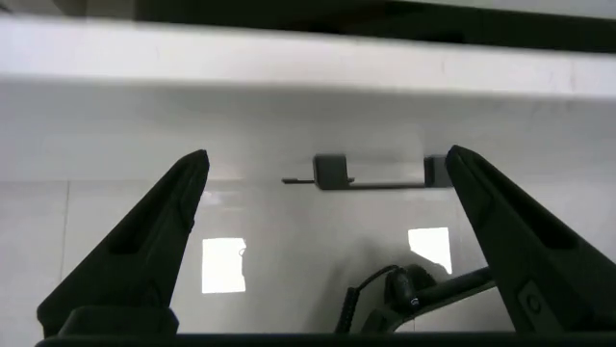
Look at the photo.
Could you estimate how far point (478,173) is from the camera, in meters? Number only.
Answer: 0.105
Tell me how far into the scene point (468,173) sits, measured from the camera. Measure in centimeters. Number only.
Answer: 10.9
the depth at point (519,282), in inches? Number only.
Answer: 3.5
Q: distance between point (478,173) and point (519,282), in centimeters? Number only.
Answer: 3.5
